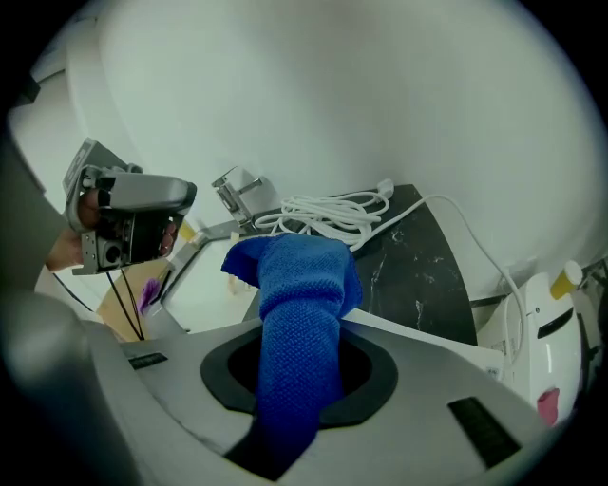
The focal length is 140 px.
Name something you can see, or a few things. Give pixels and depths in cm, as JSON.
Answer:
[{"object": "blue cloth", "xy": [299, 285], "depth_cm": 7.3}]

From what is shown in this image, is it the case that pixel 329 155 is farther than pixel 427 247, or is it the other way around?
pixel 329 155

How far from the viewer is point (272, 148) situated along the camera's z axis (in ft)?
1.141

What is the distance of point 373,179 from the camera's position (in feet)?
1.087

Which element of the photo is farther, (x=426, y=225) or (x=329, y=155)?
(x=329, y=155)

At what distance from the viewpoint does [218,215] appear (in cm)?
61.7

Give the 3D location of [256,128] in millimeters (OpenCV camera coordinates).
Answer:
(-128, -307, 317)

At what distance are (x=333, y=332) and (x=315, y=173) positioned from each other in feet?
1.251

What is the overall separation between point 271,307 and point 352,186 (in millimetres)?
373

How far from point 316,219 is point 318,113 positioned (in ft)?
0.825

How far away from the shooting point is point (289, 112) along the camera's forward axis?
0.896ft

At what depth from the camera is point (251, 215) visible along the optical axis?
1.716 ft

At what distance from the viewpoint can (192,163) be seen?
437 millimetres

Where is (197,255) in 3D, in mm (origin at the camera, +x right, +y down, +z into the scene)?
(-483, 60, 564)

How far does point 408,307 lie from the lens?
0.132m

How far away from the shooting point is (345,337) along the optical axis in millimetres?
71

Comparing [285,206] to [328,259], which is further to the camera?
[285,206]

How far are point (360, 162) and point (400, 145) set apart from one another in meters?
0.103
